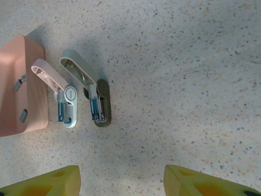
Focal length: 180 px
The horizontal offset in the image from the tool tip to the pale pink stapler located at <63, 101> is 8.9 centimeters to the left.
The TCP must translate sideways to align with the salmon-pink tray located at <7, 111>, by 24.6 centimeters to the left.
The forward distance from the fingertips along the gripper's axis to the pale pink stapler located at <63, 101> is 18.2 centimeters.
